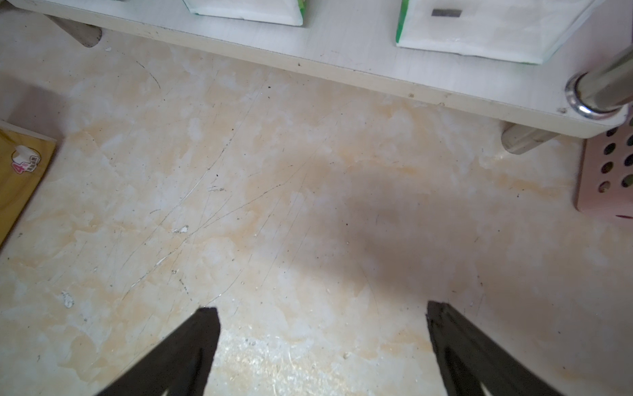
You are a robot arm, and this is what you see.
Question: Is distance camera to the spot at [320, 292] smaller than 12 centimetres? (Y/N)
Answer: N

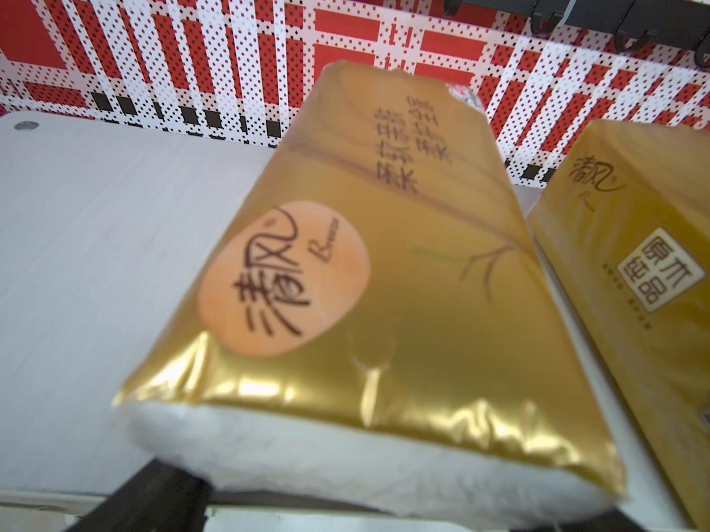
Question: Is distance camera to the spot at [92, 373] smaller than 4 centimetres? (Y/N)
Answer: N

